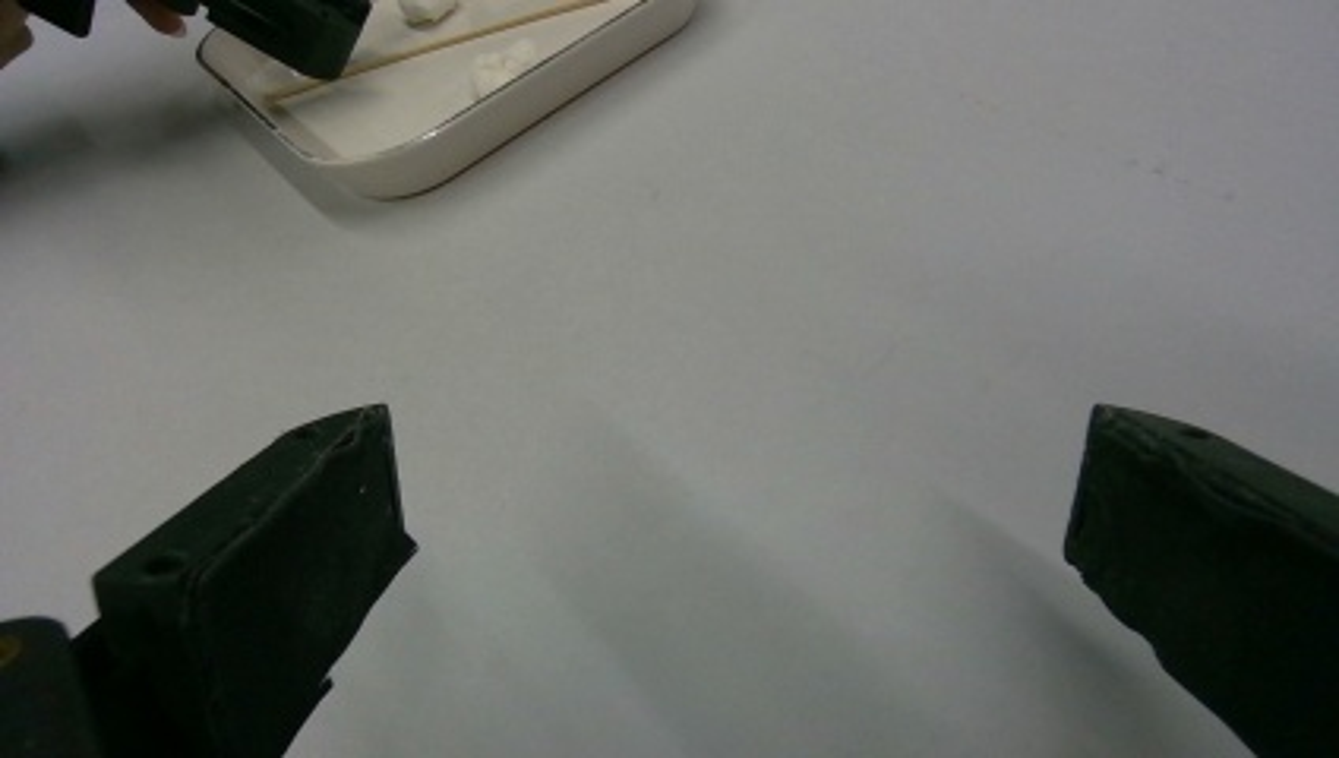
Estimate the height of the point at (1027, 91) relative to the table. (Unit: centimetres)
0.0 cm

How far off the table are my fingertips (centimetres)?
1.6 cm

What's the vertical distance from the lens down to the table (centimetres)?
11.1 cm

